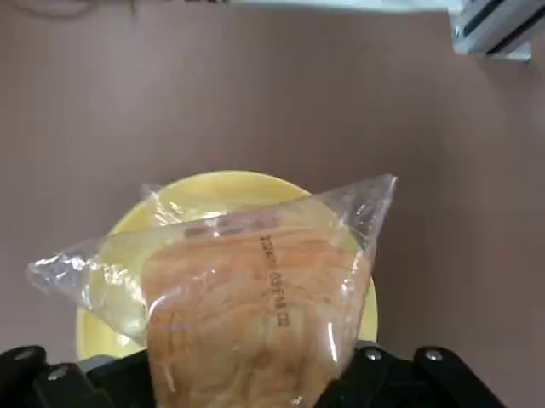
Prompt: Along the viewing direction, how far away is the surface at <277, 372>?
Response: 5.1 in

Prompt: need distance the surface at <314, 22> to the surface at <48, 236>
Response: 10.1 in

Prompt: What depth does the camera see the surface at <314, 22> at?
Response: 10.7 in

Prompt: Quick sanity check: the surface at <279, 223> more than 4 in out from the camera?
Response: yep

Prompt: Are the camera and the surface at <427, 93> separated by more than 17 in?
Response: nope

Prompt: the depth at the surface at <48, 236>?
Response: 8.6 in

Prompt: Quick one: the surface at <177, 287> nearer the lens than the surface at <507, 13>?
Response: yep

